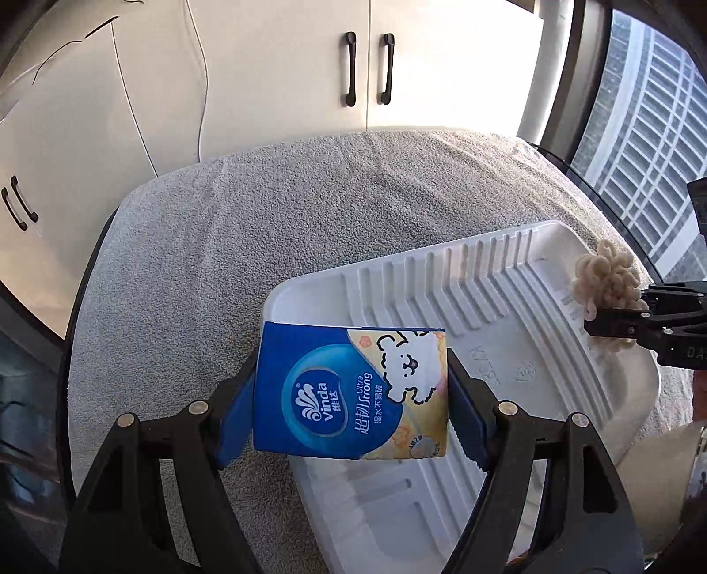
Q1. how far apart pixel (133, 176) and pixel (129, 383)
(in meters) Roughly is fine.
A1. Approx. 0.39 m

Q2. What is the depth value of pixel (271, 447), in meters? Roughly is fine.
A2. Approx. 0.08 m

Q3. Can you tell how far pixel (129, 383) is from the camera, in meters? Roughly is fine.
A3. Approx. 0.14 m

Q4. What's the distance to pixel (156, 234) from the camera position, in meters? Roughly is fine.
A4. Approx. 0.23 m

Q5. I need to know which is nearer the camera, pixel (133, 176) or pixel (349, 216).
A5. Pixel (349, 216)

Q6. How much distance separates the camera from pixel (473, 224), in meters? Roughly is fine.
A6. Approx. 0.23 m

